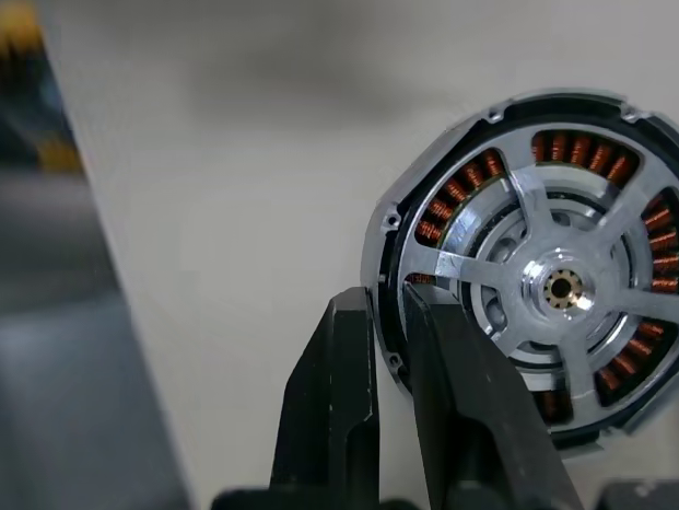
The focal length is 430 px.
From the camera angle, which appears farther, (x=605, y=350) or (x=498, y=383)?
(x=605, y=350)

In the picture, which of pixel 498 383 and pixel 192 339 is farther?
pixel 192 339

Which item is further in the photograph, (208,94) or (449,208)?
(208,94)

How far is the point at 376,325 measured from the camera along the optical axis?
0.103m

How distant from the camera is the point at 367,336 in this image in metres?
0.075

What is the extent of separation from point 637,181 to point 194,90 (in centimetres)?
13.9

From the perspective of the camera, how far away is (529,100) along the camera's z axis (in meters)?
0.095

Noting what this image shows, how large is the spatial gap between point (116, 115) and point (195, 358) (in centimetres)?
9.0

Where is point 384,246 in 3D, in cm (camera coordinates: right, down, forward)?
(1.0, -0.2, 10.0)

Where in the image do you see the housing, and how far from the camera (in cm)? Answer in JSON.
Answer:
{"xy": [545, 279], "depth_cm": 9.5}

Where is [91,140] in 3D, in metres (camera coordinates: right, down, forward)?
(-0.087, -0.040, 0.148)

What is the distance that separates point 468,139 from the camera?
97 mm

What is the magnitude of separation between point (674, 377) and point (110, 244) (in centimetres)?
16.2

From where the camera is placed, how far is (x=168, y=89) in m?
0.153

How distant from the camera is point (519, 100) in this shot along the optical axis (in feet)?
0.310

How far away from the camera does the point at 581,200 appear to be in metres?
0.097

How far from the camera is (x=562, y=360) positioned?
0.318 ft
